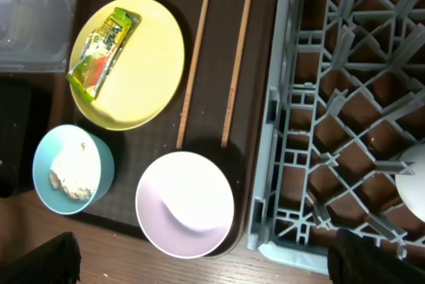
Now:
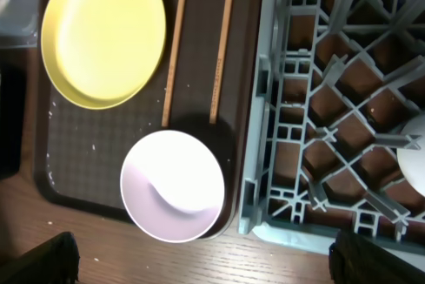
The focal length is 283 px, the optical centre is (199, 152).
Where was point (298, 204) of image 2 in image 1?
[303, 225]
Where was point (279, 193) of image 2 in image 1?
[285, 215]
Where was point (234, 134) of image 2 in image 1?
[243, 158]
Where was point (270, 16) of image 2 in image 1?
[280, 53]
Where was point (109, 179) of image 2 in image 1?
[123, 196]
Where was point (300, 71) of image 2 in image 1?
[305, 101]
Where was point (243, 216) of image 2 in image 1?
[252, 232]
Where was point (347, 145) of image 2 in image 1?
[349, 172]
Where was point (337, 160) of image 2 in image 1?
[340, 185]
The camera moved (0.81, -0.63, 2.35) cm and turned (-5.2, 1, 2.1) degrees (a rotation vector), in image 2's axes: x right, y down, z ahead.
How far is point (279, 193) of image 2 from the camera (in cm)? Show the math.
In image 1: (285, 215)
Lens distortion: small
Without the rotation = (285, 215) rotated by (5.2, -1, -2.1) degrees = (280, 185)
Shift in y = 185 - 193 = -8 px, too small to triangulate
Depth by eye: about 30.1 cm
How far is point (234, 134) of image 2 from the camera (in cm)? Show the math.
In image 1: (243, 158)
Lens distortion: small
Without the rotation = (243, 158) rotated by (5.2, -1, -2.1) degrees = (238, 131)
Shift in x = 238 - 234 = 4 px, too small to triangulate
Depth by eye: about 31.9 cm
